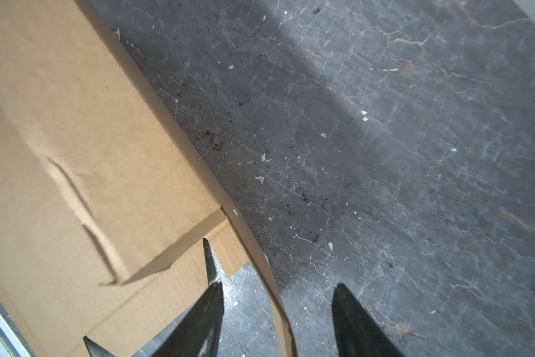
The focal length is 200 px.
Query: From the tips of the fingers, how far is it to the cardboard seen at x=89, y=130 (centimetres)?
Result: 10.4 cm
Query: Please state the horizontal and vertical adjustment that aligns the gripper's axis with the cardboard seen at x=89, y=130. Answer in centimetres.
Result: left 7.8 cm, up 6.6 cm
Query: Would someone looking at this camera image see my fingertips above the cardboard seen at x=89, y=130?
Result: no
